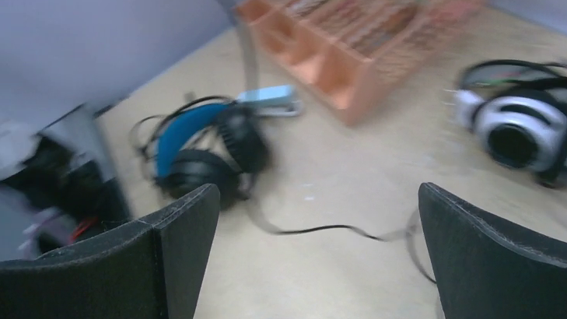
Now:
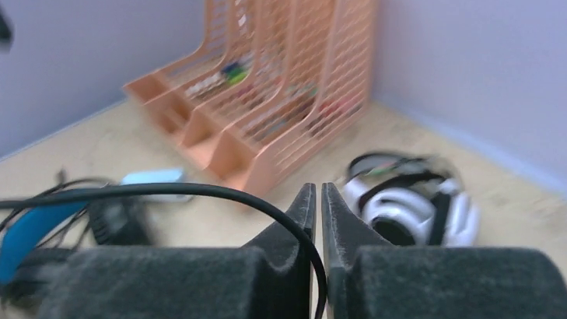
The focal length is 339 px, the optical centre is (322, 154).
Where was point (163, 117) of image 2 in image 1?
[269, 37]
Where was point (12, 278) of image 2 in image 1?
[168, 172]
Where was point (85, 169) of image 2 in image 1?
[208, 90]
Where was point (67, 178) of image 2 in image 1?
[195, 98]
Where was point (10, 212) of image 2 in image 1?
[157, 126]
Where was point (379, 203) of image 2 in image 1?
[497, 112]
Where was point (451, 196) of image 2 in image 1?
out of view
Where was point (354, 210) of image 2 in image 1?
[466, 122]
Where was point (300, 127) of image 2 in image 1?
[408, 38]
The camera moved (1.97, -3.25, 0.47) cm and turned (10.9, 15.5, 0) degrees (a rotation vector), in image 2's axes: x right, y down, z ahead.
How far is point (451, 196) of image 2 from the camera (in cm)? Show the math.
Same point in image 1: out of view, so can't triangulate
Estimated depth ≈ 41.8 cm
